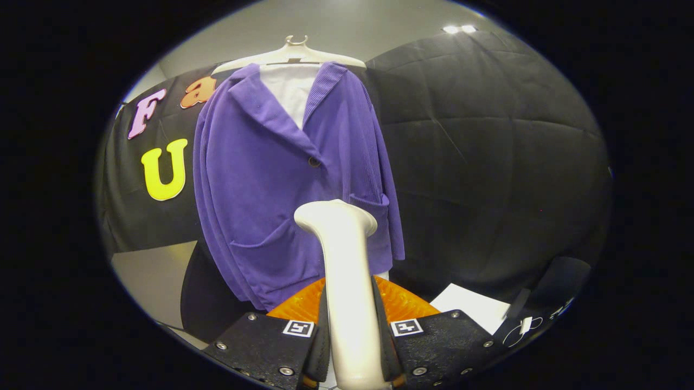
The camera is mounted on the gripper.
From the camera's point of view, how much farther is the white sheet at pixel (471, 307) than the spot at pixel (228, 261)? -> 7.3 inches
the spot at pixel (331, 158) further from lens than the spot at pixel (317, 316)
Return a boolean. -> True
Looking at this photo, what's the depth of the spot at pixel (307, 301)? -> 3.6 inches
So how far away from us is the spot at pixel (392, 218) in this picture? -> 16.0 inches
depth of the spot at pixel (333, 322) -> 3.2 inches
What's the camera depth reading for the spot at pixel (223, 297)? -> 10.8 inches
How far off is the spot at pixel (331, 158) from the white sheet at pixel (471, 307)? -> 30.2 inches
